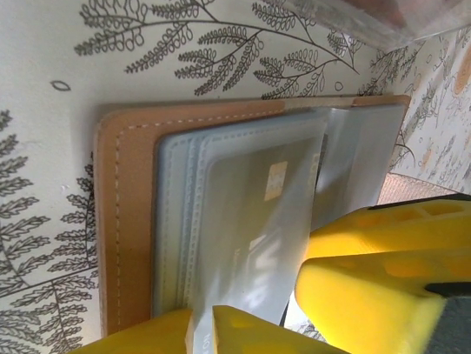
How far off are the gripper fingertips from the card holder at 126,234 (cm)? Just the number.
3.8
